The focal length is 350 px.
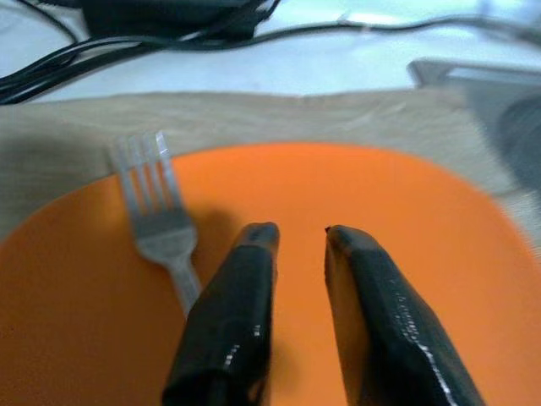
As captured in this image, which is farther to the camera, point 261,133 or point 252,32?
point 252,32

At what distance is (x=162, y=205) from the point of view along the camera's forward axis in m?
0.16

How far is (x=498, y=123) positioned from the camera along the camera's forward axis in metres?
0.26

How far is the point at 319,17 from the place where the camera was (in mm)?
306

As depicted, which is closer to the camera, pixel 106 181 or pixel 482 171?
pixel 106 181

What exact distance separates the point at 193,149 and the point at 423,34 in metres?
0.27

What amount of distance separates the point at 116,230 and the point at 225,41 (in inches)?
7.80

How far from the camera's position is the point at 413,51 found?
0.31 m

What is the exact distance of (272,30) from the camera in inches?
11.46

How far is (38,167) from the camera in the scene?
16.6 cm

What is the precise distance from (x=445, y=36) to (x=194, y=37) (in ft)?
0.78

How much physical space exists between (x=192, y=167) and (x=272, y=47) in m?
0.16

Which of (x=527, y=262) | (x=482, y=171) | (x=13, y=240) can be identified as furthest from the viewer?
(x=482, y=171)

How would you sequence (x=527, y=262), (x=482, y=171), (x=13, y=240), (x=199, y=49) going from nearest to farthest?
(x=13, y=240) < (x=527, y=262) < (x=482, y=171) < (x=199, y=49)

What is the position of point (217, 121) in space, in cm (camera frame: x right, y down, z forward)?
(-3.4, -5.3, 20.7)

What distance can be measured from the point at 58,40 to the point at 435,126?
27.6 centimetres

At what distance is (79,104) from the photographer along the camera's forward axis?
199 millimetres

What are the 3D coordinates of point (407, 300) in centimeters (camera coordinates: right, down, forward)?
(2.5, 1.7, 6.3)

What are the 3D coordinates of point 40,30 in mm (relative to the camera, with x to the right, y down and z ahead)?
(-173, -133, 249)

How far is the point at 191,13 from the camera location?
0.26m

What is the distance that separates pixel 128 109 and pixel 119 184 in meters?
0.06

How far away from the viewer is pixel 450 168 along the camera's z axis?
210 mm

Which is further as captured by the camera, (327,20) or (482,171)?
(327,20)
